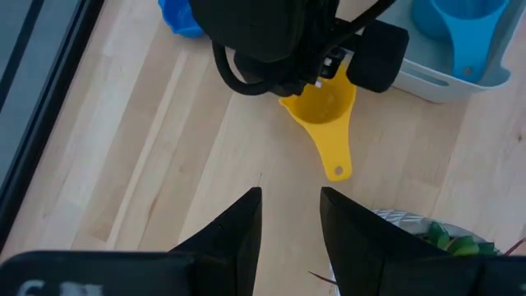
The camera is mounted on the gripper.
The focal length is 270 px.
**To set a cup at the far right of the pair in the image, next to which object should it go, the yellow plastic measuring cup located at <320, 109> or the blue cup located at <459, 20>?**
The blue cup

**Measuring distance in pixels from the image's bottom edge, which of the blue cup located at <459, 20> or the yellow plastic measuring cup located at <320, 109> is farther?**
The blue cup

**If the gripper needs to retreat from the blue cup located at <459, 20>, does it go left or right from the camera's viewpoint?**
Left

